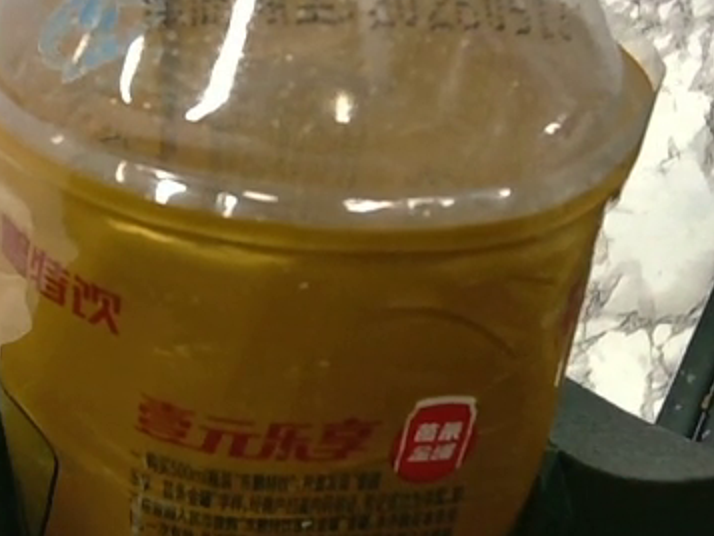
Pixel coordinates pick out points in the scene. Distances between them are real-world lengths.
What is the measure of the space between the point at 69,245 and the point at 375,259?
2.5 centimetres

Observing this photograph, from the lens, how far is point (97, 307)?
0.215ft

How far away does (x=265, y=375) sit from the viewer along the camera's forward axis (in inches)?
2.59

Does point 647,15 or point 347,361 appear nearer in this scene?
point 347,361

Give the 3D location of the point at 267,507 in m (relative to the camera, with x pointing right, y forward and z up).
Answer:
(-0.008, 0.072, -0.021)

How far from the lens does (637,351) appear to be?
1.693ft

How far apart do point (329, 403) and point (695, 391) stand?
49.0 centimetres

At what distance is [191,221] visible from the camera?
0.060 m

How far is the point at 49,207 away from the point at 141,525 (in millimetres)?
31

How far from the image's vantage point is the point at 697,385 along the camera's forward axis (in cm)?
50.8

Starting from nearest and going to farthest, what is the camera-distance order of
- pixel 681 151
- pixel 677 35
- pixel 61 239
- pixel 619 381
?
pixel 61 239 → pixel 619 381 → pixel 681 151 → pixel 677 35

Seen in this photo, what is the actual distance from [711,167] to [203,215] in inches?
23.24

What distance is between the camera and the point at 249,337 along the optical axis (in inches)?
2.53

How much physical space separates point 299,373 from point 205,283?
11 millimetres

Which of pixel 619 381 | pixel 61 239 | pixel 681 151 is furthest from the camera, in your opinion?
pixel 681 151

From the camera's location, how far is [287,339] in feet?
0.212

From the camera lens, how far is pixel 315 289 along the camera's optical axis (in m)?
0.063

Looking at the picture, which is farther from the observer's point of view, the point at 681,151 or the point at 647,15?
the point at 647,15

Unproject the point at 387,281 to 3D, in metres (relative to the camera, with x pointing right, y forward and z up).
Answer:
(0.002, 0.064, -0.001)

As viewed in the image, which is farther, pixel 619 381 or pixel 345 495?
pixel 619 381

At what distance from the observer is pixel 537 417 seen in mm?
80

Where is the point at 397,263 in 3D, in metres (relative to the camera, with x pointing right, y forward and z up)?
(0.003, 0.064, 0.000)
